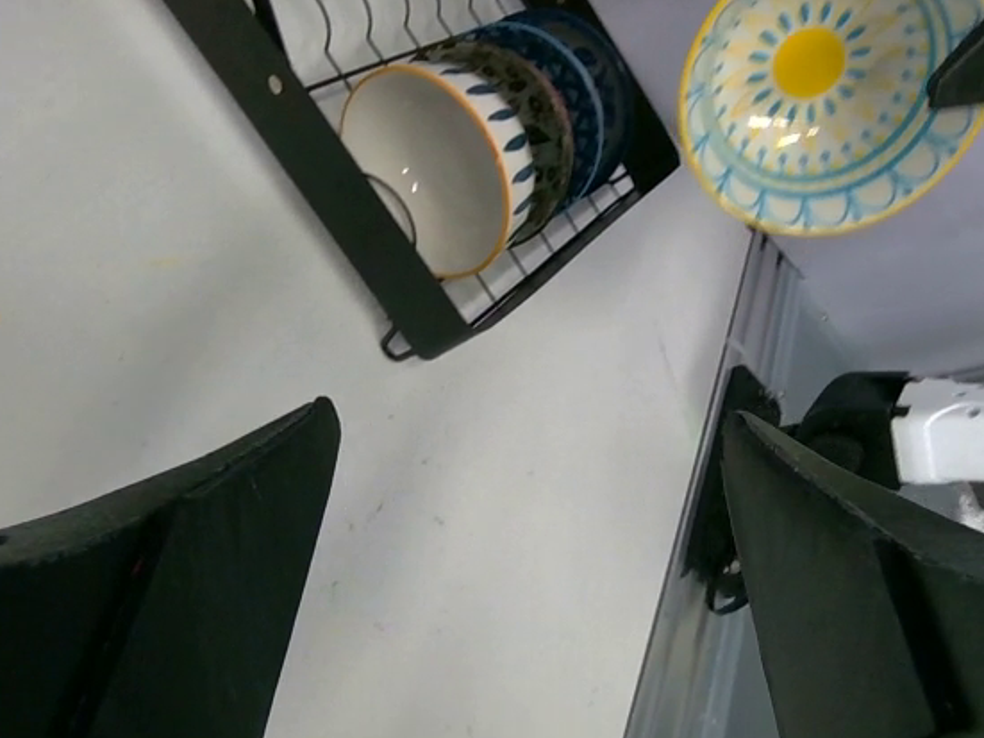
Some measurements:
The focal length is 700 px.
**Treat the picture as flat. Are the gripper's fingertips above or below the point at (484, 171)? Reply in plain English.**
In the picture, the gripper's fingertips are below the point at (484, 171).

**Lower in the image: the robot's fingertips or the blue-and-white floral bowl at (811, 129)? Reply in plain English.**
In the image, the robot's fingertips appear lower than the blue-and-white floral bowl at (811, 129).

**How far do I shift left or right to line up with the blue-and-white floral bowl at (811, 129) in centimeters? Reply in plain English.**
Something like 11.6 cm to the right.

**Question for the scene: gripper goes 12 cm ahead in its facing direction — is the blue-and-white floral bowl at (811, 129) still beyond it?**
yes

